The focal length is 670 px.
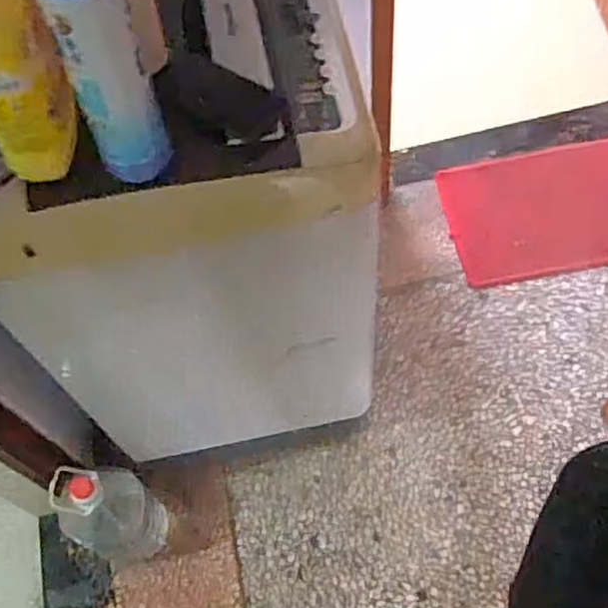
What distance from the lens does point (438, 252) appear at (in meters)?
1.733

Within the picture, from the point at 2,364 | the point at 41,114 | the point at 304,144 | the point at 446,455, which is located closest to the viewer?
the point at 41,114

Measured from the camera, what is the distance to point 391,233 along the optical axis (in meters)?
1.720

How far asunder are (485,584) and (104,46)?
3.879 ft

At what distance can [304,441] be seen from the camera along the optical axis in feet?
4.974

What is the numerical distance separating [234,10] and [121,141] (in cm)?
29.1

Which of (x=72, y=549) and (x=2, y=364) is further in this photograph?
(x=72, y=549)

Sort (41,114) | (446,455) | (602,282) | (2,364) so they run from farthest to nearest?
(602,282) > (446,455) > (2,364) > (41,114)

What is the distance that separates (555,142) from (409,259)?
563 millimetres

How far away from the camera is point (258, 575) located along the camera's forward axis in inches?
53.58

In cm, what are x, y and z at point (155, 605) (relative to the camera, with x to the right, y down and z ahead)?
(-31.9, 64.4, 135.3)

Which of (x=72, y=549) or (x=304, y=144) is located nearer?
(x=304, y=144)

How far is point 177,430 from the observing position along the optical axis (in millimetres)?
1294

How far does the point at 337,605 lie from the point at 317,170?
920 millimetres

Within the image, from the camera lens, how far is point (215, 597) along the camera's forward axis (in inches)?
52.97

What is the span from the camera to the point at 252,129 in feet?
2.676

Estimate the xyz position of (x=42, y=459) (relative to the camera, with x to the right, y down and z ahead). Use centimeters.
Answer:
(-47.3, 28.5, 119.2)

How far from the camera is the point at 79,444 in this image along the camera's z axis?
1.233m

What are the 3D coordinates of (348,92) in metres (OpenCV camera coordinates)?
(0.055, -0.249, 0.870)

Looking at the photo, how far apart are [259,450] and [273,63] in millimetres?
885

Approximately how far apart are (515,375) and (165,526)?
0.878m

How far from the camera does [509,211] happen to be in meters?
1.917
